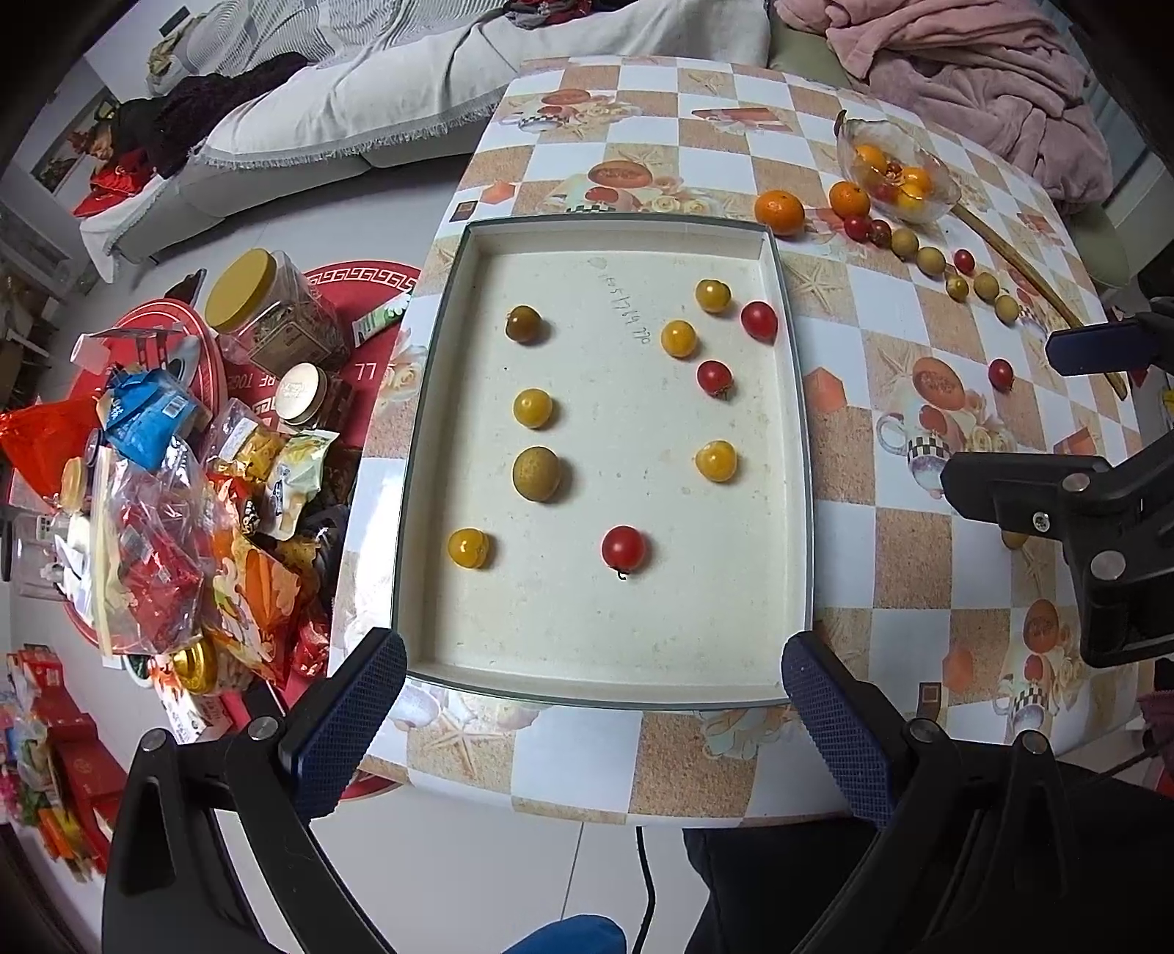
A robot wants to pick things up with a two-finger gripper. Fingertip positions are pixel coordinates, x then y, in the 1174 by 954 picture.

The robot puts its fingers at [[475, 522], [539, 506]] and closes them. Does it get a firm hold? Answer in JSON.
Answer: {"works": false, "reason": "finger_hits_object"}

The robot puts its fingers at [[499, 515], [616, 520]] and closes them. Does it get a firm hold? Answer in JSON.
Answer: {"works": false, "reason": "slips"}

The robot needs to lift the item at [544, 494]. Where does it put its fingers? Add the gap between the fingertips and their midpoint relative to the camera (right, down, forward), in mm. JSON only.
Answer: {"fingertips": [[503, 503], [576, 453]], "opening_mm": 49, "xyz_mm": [-28, -12, 248]}

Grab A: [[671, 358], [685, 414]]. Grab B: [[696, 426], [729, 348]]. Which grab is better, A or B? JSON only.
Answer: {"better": "B", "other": "misses"}

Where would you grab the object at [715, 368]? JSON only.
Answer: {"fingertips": [[679, 385], [745, 385]]}

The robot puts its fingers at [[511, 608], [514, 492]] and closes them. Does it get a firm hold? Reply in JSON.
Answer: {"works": false, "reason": "misses"}

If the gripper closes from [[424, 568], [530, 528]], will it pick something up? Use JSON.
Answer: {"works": false, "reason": "blocked"}

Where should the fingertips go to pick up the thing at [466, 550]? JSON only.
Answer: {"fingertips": [[461, 584], [484, 512]]}

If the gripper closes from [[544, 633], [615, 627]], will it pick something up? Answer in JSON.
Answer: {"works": false, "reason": "misses"}

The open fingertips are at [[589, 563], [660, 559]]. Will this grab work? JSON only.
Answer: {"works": true}

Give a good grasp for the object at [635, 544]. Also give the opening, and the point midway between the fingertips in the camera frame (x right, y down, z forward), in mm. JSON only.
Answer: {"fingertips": [[585, 551], [663, 551]], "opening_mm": 41, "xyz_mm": [18, 27, 237]}

